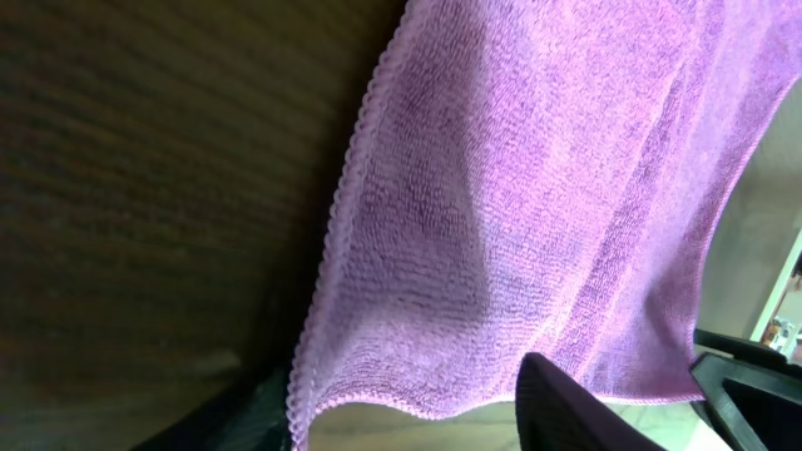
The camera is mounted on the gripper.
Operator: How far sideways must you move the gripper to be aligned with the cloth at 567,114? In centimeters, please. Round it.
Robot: Looks like 5 cm to the right.
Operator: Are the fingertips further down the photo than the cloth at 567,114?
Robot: Yes.
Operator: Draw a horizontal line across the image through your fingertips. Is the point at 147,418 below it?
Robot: Yes.
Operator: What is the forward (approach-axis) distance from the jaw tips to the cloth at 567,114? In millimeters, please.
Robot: Looks like 62 mm.
